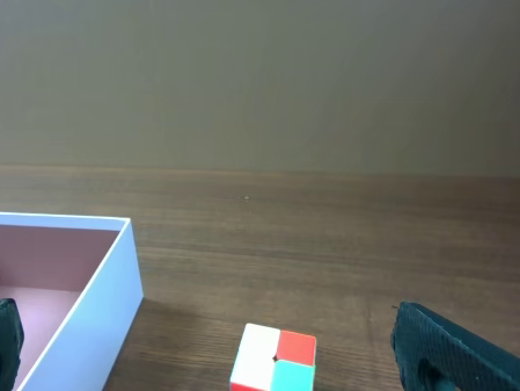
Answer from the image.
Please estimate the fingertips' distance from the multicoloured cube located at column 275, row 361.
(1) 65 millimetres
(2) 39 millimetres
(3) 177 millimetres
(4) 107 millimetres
(3) 177 millimetres

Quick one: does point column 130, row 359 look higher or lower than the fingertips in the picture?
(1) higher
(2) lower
(2) lower

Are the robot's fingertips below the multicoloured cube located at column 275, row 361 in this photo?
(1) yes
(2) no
(2) no

